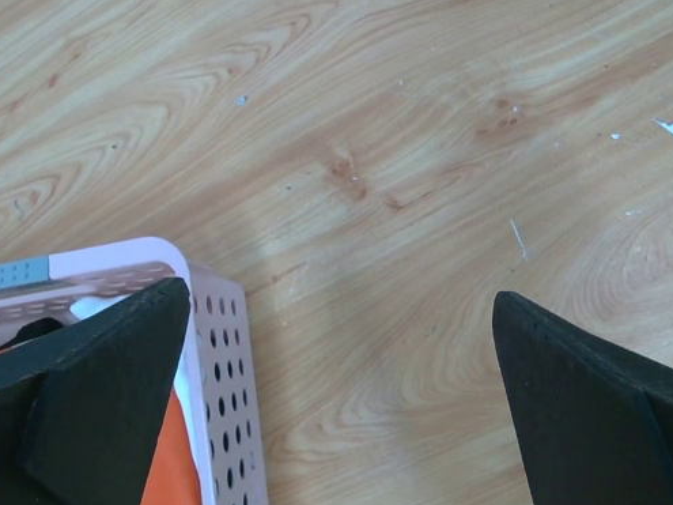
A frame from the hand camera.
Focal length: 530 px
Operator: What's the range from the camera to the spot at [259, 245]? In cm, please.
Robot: 30
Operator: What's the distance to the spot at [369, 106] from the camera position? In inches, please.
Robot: 12
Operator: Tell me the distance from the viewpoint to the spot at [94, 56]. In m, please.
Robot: 0.34
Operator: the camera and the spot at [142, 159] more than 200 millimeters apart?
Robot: Yes
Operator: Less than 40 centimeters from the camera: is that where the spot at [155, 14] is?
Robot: Yes
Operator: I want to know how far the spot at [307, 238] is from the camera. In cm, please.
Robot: 29
